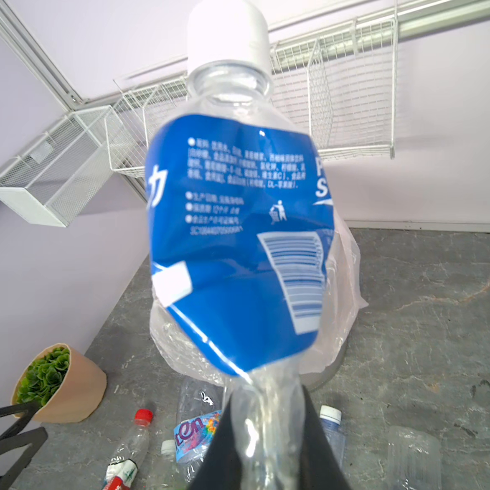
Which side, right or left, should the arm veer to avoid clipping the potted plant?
right
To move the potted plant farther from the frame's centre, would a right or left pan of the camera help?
right
